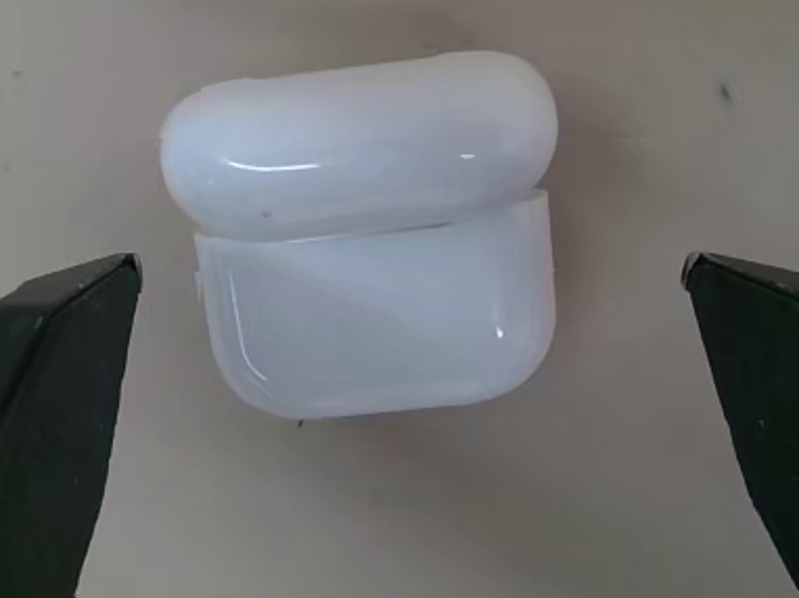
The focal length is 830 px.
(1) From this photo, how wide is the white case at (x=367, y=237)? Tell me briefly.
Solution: 0.048m
